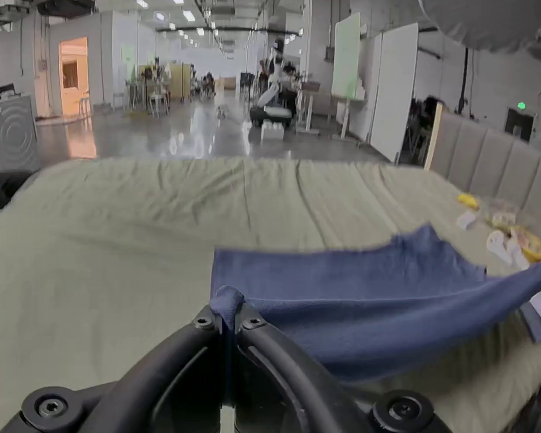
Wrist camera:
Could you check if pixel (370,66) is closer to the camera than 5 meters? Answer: Yes
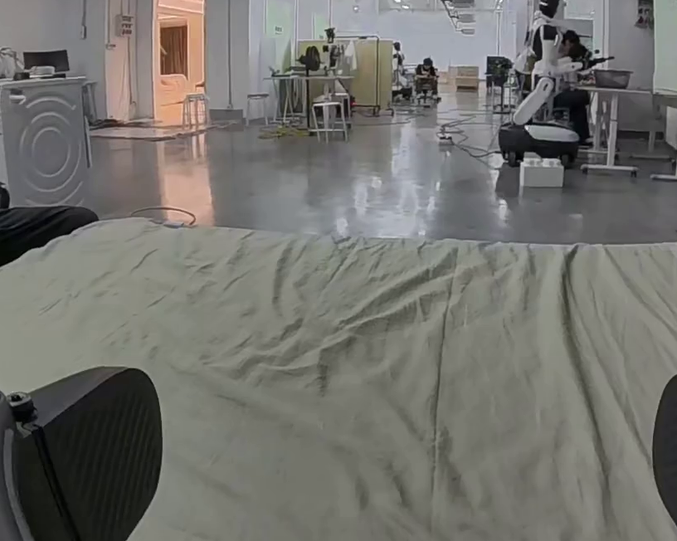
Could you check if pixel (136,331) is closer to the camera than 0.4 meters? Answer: No
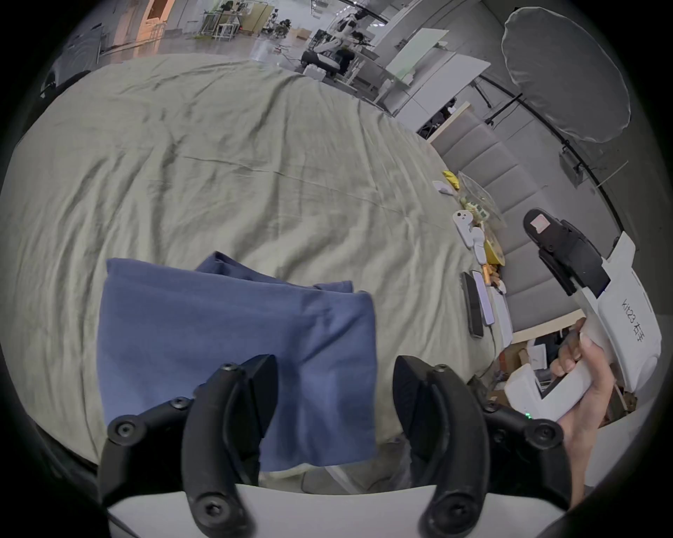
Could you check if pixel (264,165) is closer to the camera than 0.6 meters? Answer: Yes
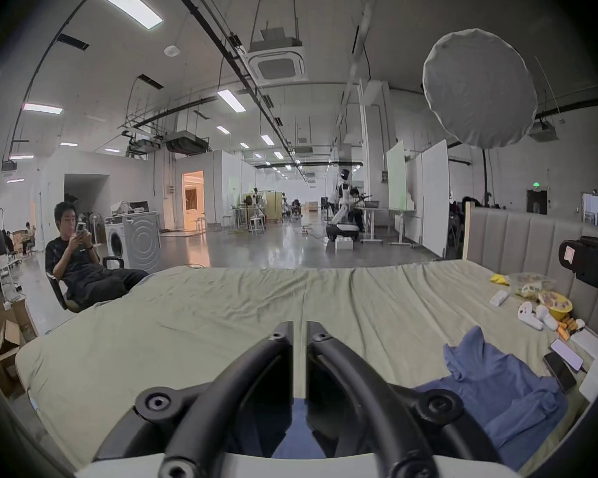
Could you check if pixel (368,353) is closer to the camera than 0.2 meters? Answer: No
